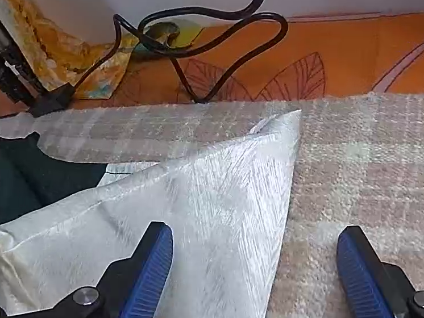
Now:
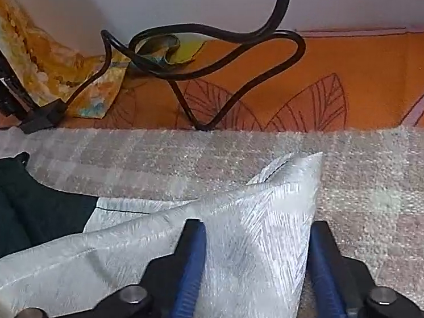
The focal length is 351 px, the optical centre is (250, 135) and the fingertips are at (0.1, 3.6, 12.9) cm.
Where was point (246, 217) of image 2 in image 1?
[236, 160]
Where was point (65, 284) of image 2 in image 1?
[78, 235]
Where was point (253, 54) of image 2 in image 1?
[242, 35]
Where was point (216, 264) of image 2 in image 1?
[208, 202]
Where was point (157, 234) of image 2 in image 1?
[153, 179]
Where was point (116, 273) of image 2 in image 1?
[121, 219]
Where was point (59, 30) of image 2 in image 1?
[67, 22]
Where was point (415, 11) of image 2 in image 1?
out of view
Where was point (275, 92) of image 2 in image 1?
[264, 69]
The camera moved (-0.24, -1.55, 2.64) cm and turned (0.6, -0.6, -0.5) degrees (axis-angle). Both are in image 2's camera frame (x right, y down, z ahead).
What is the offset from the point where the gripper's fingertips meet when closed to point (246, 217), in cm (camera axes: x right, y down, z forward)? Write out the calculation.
Same point in image 1: (236, 160)
Lens distortion: small
Without the rotation = (236, 160) rotated by (-0.6, 0.6, 0.5) degrees = (239, 164)
Disparity in y = 164 - 217 = -53 px
Pixels from centre = 164 - 135 = 29 px
Depth = (focal length * move down - pixels from centre * move ahead) / disparity = (351 * (-1.55) - 29 * 2.64) / (-53) = (-544.05 - 76.56) / (-53) = -620.61 / (-53) = 11.7 cm
Right of the camera = (x - centre x) * depth / focal length = (246 - 250) * 11.7 / 351 = -0.1 cm
Down from the camera = (y - centre y) * depth / focal length = (217 - 135) * 11.7 / 351 = 2.7 cm
From the fingertips = (right, down, depth) - fingertips = (-0.1, 2.7, 11.7) - (0.1, 3.6, 12.9) = (-0.2, -0.9, -1.2) cm
If I closed now, would that point be between the fingertips? maybe
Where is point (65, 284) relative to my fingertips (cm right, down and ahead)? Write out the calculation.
Same point in image 1: (78, 235)
Lens distortion: too large to triangulate
Depth ~ 13.0 cm
Right of the camera ~ -8.3 cm
Down from the camera ~ 6.6 cm
From the fingertips = (right, down, depth) - fingertips = (-8.3, 6.6, 13.0) - (0.1, 3.6, 12.9) = (-8.4, 3.0, 0.1) cm
If I closed now, would that point be between the fingertips? no
